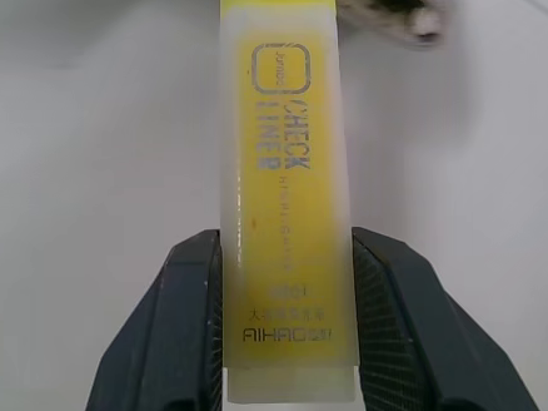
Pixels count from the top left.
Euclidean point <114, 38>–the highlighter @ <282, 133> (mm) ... 131
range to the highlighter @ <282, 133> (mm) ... 92
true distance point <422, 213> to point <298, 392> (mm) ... 107
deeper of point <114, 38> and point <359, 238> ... point <114, 38>
